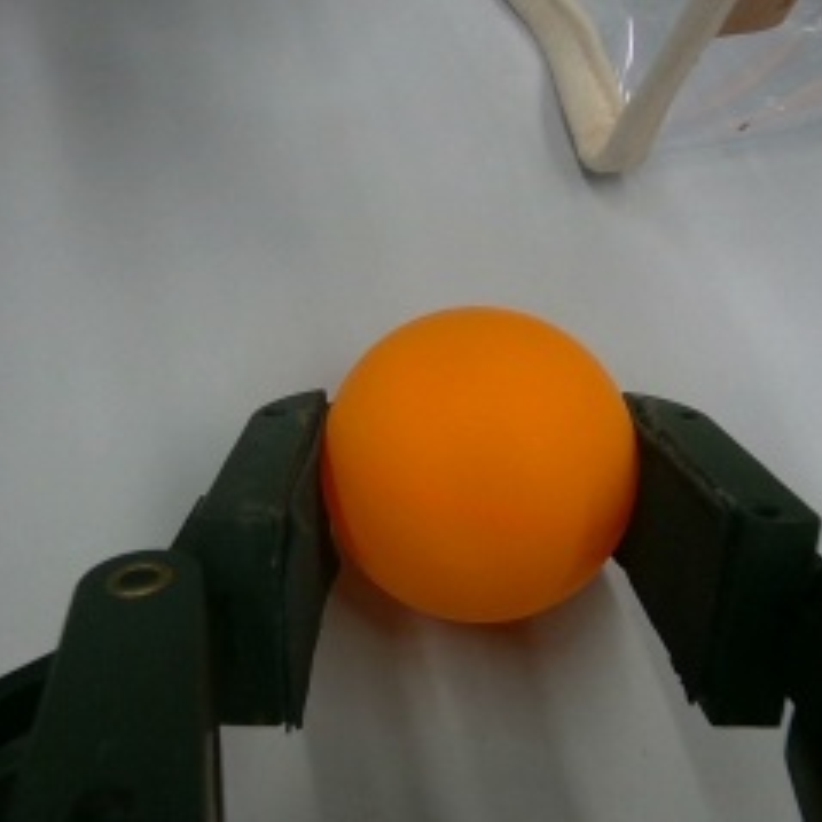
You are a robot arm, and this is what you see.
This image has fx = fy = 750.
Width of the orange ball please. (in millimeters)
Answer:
34
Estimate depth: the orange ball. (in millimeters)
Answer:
70
